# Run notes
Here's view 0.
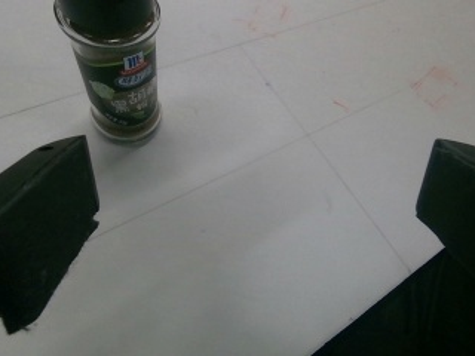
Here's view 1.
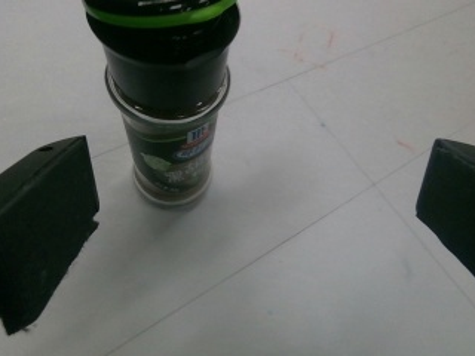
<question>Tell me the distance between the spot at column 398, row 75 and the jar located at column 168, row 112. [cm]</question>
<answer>About 20.8 cm.</answer>
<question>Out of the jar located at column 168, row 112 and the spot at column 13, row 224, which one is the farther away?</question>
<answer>The jar located at column 168, row 112.</answer>
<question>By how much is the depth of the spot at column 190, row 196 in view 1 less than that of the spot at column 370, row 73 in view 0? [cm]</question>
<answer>9.5 cm.</answer>
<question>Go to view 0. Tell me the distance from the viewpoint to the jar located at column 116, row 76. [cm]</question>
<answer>About 14.6 cm.</answer>
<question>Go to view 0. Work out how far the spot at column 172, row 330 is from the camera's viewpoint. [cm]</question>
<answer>About 15.6 cm.</answer>
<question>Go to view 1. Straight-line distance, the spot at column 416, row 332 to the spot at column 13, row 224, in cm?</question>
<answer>About 17.9 cm.</answer>
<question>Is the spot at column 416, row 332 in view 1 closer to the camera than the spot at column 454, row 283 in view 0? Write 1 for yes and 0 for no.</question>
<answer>1</answer>
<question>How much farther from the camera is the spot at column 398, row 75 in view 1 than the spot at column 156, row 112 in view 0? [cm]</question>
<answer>5.0 cm.</answer>
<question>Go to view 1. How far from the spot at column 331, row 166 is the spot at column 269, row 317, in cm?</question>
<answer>About 9.6 cm.</answer>
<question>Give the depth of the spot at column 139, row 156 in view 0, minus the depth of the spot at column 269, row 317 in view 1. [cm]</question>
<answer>4.1 cm.</answer>
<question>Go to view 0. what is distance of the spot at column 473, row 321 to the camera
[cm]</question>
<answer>About 18.2 cm.</answer>
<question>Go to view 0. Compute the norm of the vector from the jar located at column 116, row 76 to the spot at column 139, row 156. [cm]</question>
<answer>About 5.8 cm.</answer>
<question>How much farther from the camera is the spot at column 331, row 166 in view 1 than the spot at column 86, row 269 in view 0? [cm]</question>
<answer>3.6 cm.</answer>
